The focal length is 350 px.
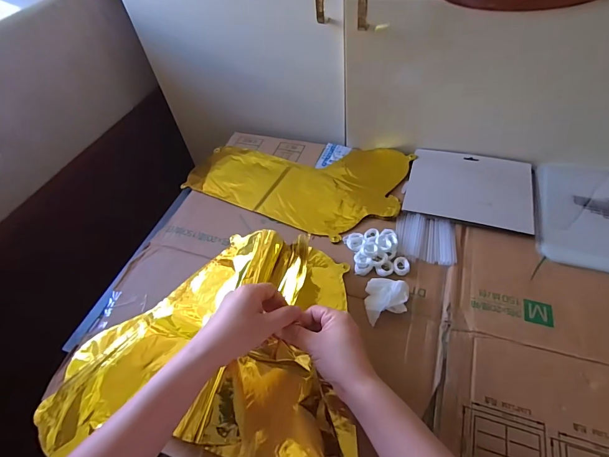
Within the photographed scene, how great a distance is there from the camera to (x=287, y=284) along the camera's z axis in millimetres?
494

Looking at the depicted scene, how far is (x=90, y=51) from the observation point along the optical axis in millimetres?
825

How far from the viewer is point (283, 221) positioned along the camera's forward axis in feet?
1.959

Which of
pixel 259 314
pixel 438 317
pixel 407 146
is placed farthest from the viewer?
pixel 407 146

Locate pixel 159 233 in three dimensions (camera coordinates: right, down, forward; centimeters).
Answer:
(-25.6, 0.9, 62.5)

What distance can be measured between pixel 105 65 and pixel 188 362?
0.842m

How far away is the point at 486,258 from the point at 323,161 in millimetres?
335

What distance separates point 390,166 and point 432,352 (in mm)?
344

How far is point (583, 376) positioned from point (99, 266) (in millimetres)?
1112

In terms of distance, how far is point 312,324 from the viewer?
0.396m

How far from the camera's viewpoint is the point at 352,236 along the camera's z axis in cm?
56.1

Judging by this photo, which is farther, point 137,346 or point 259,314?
point 137,346

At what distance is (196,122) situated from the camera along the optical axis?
896 mm

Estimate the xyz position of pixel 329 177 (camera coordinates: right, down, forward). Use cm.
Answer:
(4.6, -9.4, 65.9)

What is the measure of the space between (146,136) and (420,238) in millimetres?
842

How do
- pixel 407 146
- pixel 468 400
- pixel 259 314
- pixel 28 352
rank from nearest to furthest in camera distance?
pixel 259 314, pixel 468 400, pixel 407 146, pixel 28 352

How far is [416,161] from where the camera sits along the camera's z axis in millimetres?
656

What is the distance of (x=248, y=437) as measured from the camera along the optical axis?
40.3cm

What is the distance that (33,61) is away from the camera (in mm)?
724

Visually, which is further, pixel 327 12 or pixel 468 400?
pixel 327 12

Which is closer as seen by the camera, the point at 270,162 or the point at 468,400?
the point at 468,400

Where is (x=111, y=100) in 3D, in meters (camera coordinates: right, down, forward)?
(-0.496, -0.329, 0.913)

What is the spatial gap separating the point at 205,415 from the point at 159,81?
0.748 meters
